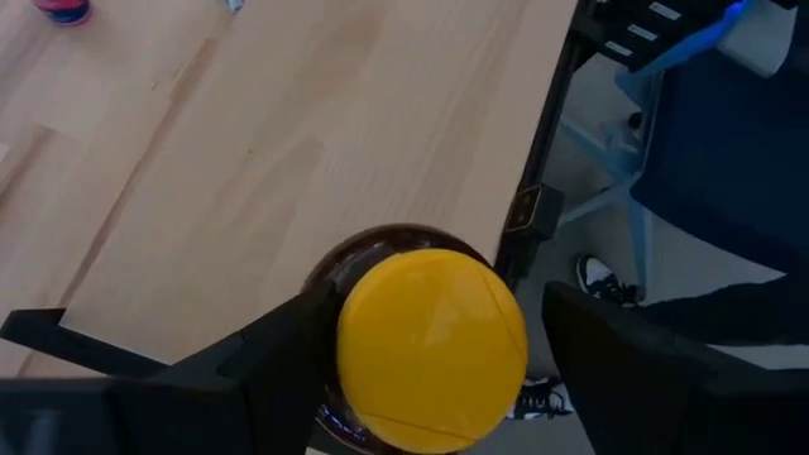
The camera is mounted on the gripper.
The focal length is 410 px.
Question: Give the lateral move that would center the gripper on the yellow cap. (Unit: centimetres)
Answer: Left: 0.5 centimetres.

